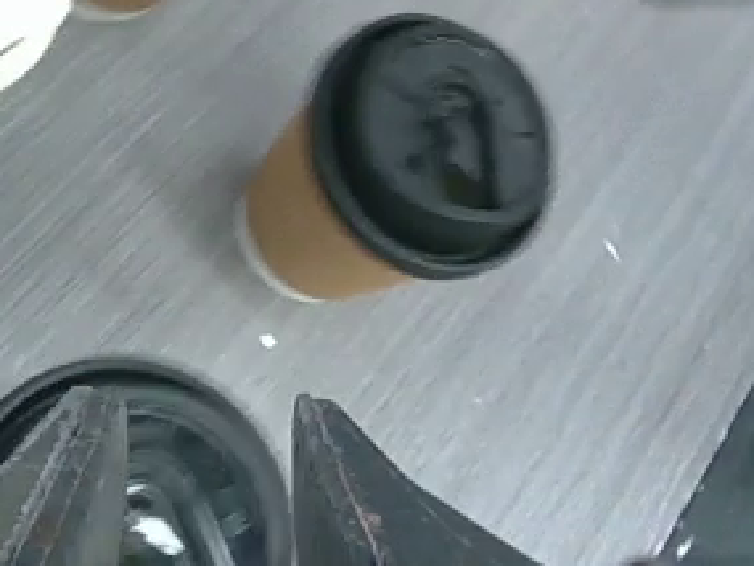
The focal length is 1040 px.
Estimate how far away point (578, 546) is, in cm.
43.2
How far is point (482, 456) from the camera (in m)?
0.426
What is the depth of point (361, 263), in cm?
33.8
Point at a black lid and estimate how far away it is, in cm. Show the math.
Location: (432, 146)
Edges: (431, 17), (431, 276)
Size in pixels = 276 - 17 = 259 px
Real size ~ 8.3 cm
Distance = focal length * real size / size in pixels = 1040 * 8.3 / 259 = 33.3 cm
